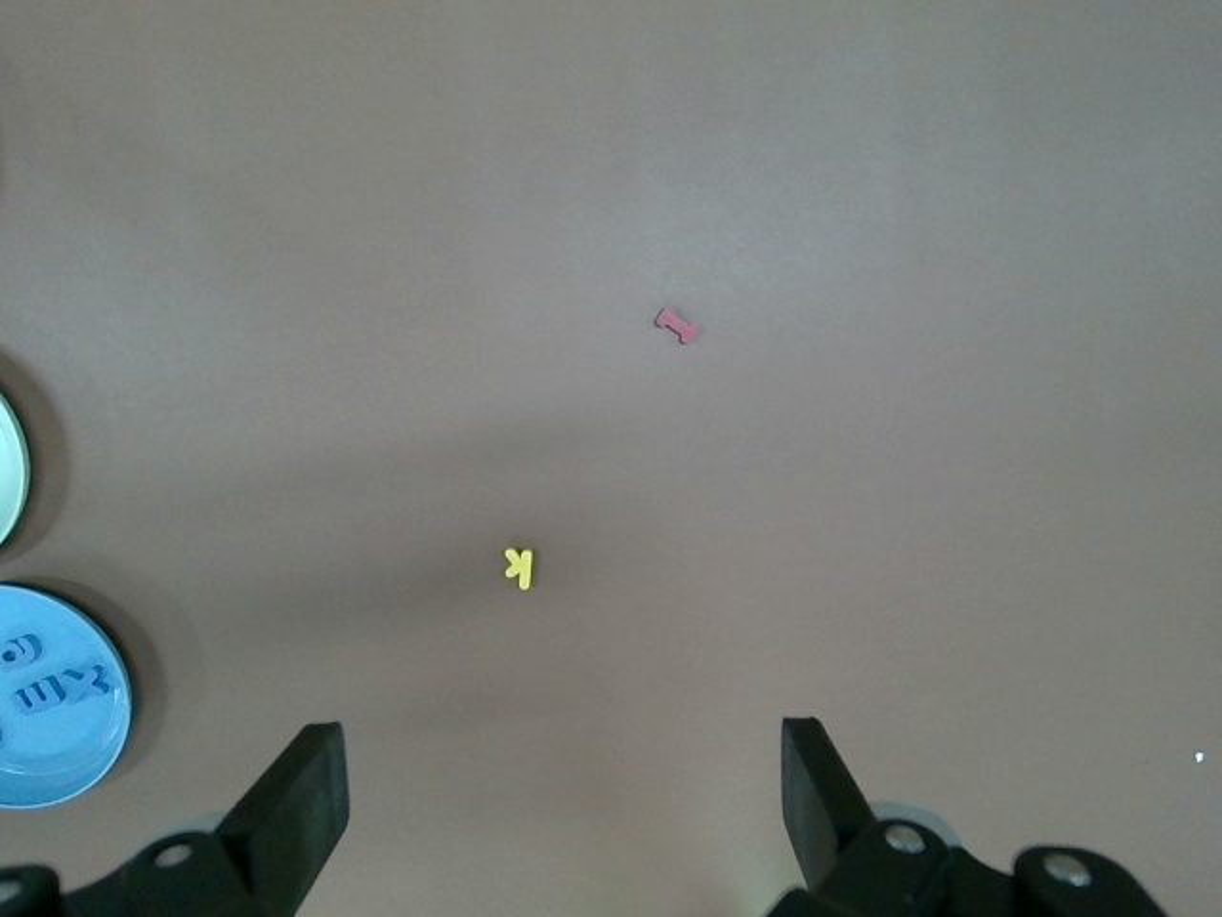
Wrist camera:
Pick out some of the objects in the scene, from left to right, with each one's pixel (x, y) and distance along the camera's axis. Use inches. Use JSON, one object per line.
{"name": "blue plastic lid", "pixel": [14, 453], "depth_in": 23.0}
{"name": "blue plastic lid", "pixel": [65, 707], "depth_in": 24.6}

